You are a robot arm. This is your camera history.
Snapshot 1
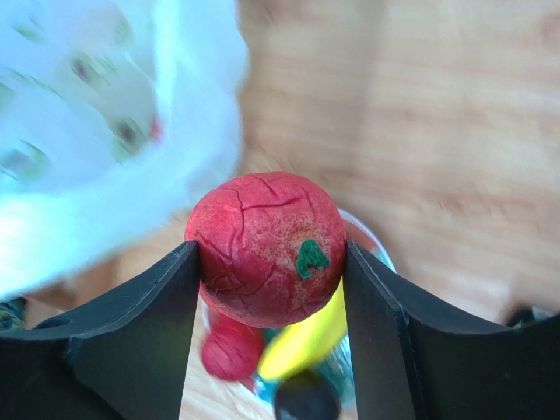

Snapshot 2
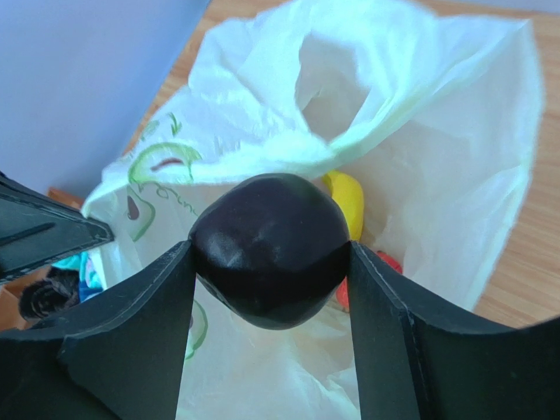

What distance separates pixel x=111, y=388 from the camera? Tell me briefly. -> That's 7 centimeters.
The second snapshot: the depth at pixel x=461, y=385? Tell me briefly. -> Depth: 6 centimeters.
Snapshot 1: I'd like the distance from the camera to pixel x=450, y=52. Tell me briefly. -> It's roughly 39 centimeters from the lens.
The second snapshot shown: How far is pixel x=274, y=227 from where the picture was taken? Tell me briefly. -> Somewhere near 13 centimeters.
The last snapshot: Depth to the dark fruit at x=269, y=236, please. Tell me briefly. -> 13 centimeters, roughly.
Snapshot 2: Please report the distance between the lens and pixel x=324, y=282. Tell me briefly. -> Around 13 centimeters.
